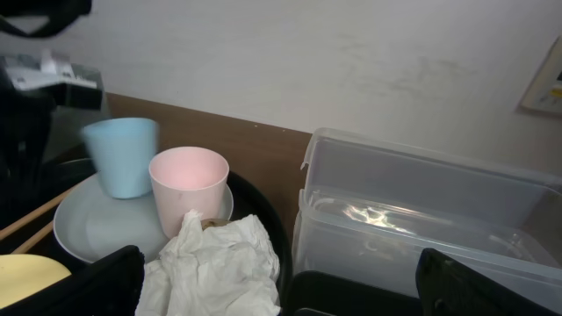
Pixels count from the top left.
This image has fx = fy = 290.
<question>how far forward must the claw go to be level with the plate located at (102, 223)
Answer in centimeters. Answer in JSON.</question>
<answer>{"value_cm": 18.4}</answer>
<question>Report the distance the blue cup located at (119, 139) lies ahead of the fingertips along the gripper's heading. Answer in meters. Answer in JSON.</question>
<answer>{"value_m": 0.238}</answer>
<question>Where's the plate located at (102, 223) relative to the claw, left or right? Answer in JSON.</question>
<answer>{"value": "left"}</answer>
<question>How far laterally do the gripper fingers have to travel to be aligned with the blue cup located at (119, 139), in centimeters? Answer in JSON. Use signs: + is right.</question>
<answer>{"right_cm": -18.7}</answer>
